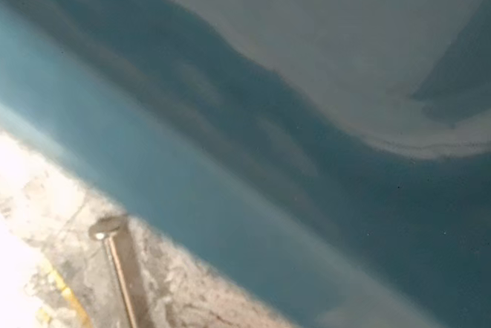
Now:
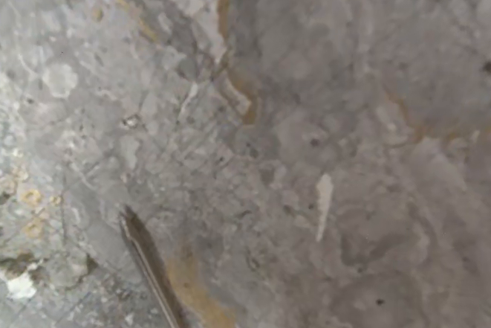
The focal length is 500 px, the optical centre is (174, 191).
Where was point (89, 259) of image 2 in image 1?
out of view
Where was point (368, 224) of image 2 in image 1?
out of view
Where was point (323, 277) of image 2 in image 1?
out of view
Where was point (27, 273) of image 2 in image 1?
out of view
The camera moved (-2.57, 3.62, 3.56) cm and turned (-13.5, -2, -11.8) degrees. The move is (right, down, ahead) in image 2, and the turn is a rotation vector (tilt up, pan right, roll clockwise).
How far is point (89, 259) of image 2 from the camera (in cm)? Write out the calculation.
In image 1: out of view, so can't triangulate
Depth by eye ≈ 10.5 cm
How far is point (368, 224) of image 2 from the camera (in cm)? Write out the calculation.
In image 1: out of view, so can't triangulate
Depth by eye ≈ 9.6 cm
